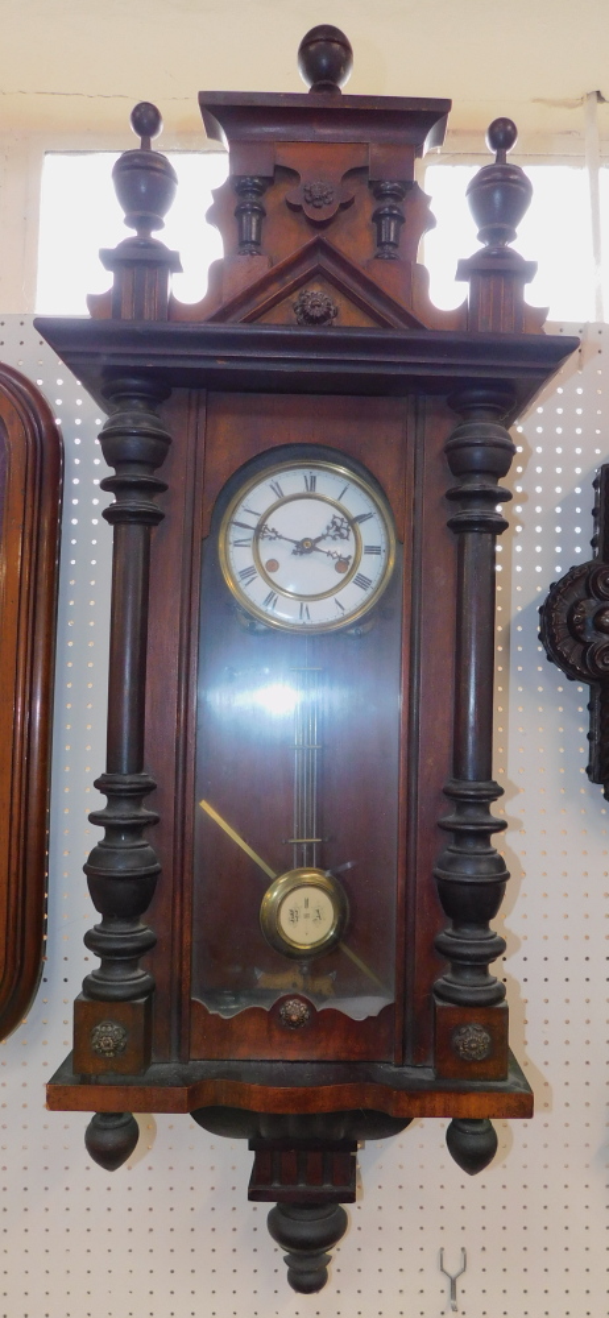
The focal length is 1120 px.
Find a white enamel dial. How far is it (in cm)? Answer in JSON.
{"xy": [307, 546], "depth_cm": 101.4}
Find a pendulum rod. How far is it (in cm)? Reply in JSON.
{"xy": [307, 767], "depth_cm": 102.5}
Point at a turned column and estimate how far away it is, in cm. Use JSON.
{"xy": [471, 776], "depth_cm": 97.1}
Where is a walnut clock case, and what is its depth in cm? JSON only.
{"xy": [306, 654], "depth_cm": 102.7}
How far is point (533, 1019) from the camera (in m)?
1.18
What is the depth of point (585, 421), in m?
1.21
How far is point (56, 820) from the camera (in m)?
1.18
